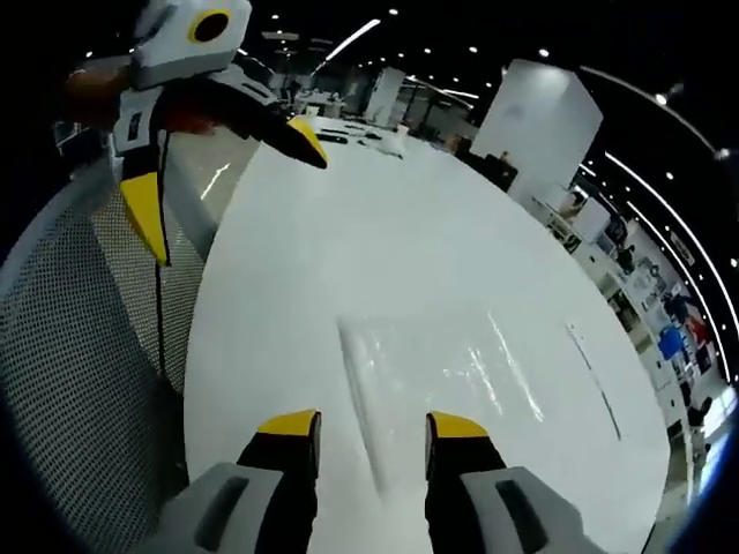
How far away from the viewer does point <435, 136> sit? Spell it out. Four thousand two hundred ninety-one millimetres.
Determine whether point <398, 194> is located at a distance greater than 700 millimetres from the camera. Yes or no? No.
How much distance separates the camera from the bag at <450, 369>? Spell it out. Two hundred twenty-nine millimetres.
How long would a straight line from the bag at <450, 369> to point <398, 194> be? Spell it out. Four hundred fifteen millimetres.
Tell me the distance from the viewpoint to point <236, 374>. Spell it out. One hundred sixty-five millimetres.
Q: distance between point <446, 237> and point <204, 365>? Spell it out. Four hundred twenty-three millimetres.
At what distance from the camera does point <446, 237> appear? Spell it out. Four hundred thirty-three millimetres.
